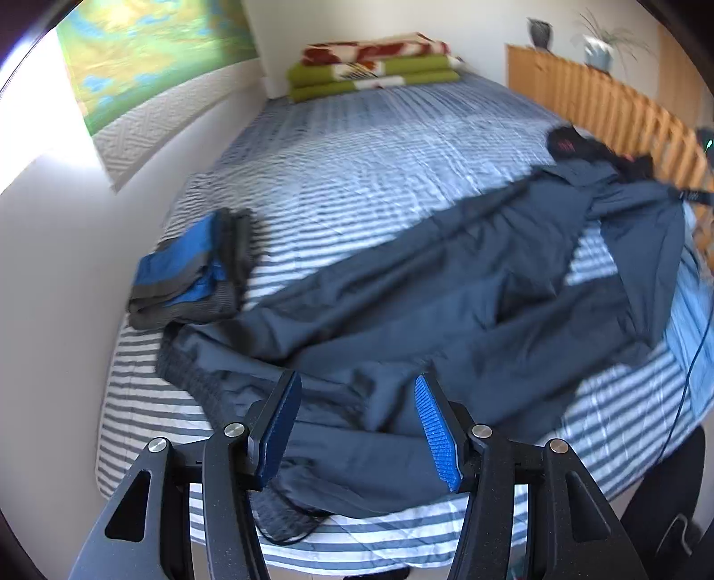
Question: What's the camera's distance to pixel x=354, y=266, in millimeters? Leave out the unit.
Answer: 380

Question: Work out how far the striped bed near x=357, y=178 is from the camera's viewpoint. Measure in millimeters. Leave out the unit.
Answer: 555

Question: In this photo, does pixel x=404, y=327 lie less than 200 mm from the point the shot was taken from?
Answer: no

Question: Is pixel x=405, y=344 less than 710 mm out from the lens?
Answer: yes

